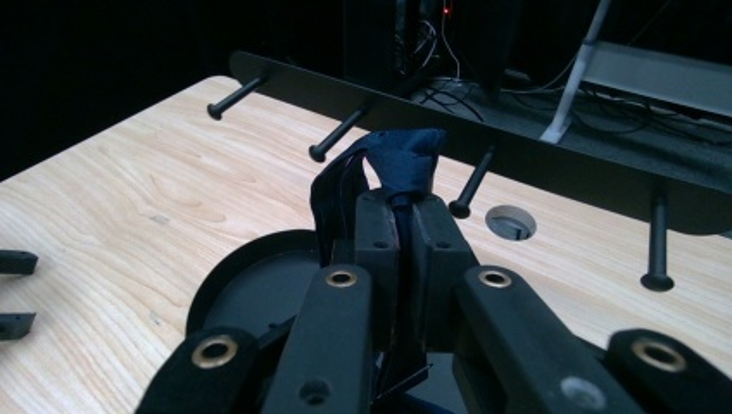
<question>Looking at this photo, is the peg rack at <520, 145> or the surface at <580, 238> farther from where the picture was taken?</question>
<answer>the surface at <580, 238></answer>
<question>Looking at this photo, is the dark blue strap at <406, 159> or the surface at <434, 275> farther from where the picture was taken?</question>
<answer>the dark blue strap at <406, 159></answer>
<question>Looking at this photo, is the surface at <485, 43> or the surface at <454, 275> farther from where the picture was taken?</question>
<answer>the surface at <485, 43></answer>
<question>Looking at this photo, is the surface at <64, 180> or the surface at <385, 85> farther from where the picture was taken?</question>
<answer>the surface at <385, 85></answer>
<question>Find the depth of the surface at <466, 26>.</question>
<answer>168.3 cm</answer>
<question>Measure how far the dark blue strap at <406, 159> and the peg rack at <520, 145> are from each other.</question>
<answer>7.6 cm</answer>
